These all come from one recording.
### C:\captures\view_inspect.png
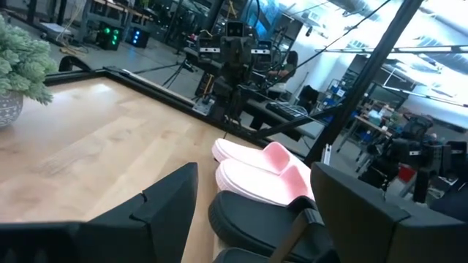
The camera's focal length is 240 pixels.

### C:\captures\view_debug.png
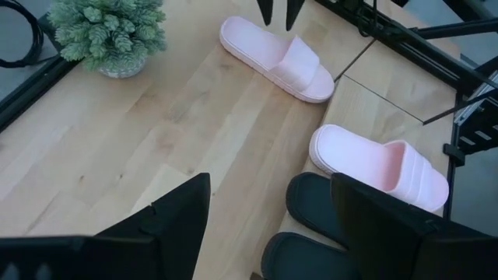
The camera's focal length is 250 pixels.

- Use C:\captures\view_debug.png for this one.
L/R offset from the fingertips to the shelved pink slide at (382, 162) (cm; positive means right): +20
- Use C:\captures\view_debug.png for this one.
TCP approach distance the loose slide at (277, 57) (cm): 42
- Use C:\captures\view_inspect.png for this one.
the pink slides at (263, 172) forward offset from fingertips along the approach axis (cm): 28
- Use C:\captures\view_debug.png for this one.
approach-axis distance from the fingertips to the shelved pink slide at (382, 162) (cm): 28
